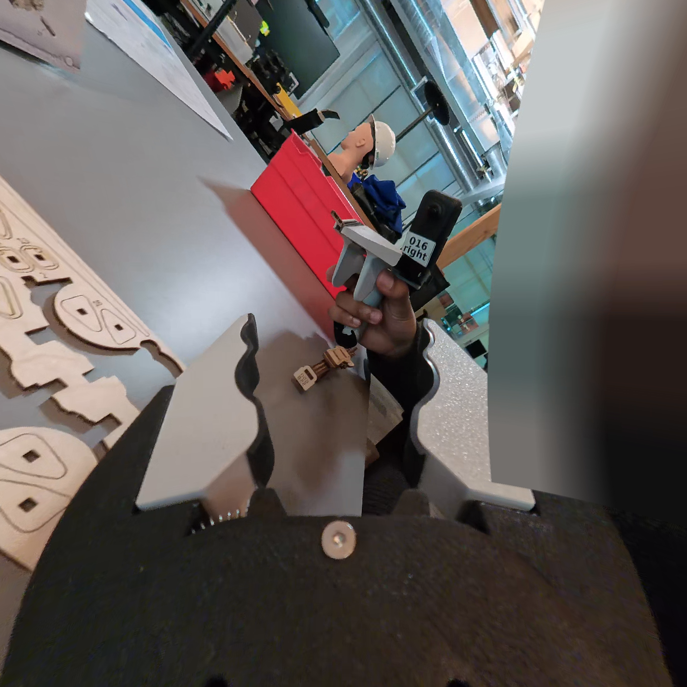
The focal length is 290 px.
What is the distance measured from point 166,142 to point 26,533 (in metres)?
0.355

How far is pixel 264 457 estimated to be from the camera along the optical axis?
7.2cm

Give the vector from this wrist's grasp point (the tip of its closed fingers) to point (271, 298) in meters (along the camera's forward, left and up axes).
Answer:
(0.143, 0.074, 0.032)

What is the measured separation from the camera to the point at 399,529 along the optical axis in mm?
52

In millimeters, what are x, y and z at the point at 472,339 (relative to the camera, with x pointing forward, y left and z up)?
(3990, -1790, 52)

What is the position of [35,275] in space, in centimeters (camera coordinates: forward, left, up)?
(12.0, 12.8, 2.8)

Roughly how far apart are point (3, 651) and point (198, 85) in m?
0.757

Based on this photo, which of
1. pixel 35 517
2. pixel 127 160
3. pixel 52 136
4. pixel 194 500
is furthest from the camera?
pixel 127 160

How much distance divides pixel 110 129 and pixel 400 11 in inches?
242.53

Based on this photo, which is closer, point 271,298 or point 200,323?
point 200,323

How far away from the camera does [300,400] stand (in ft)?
0.769

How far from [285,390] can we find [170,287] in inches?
4.19

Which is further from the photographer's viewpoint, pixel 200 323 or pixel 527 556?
pixel 200 323

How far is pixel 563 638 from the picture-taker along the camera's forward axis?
0.040 metres

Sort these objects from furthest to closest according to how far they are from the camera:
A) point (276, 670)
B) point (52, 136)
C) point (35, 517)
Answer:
point (52, 136) > point (35, 517) > point (276, 670)

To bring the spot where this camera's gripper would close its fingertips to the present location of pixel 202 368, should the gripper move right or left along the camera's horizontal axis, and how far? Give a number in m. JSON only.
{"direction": "left", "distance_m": 0.047}

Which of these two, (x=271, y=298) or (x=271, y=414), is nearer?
(x=271, y=414)

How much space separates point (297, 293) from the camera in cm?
36.4

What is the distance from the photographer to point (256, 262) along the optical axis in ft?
1.025

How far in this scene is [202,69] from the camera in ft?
8.334

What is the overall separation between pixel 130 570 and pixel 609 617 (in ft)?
0.257

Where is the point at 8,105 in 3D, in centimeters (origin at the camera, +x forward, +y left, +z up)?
(16.0, 18.6, 13.2)

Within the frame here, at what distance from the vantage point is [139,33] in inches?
16.52

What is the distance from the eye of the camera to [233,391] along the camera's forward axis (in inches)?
3.39

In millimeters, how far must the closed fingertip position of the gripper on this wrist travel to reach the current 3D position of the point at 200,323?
101

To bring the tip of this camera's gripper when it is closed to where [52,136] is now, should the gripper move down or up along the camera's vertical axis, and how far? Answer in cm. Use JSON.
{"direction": "up", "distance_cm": 11.0}

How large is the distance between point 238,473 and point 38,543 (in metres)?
0.071
